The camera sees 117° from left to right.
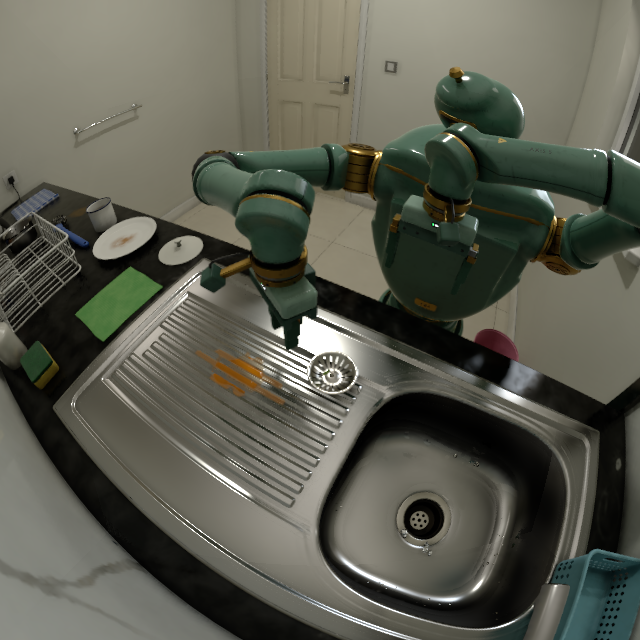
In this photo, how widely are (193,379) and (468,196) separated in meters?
0.51

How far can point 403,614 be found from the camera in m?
0.27

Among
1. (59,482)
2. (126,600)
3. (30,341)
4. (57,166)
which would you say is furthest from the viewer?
(57,166)

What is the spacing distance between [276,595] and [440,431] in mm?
434

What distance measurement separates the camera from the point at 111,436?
40.7 cm

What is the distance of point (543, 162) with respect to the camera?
10.07 inches

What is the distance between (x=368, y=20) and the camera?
4.555 feet

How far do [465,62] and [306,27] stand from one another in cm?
116.8

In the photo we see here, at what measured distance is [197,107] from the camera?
1.95m

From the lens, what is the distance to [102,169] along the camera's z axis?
1534 mm

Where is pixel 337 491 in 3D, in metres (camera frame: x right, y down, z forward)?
(0.033, 0.323, 0.529)

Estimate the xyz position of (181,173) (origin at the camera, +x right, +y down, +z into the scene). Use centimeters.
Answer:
(-112.2, -118.7, 217.3)

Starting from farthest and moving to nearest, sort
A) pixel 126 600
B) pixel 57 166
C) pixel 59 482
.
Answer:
1. pixel 57 166
2. pixel 59 482
3. pixel 126 600

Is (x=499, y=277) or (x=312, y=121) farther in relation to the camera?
(x=312, y=121)

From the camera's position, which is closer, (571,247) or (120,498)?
(120,498)

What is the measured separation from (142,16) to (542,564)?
2900mm

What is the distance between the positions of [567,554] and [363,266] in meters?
1.85

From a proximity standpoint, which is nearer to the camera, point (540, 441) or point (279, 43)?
point (540, 441)

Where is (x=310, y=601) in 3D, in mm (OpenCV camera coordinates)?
(-12, 353, 280)

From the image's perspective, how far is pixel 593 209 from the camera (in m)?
0.89

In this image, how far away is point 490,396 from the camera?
0.48 metres

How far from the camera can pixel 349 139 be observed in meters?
2.15

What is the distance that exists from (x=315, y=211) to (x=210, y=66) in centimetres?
154.5
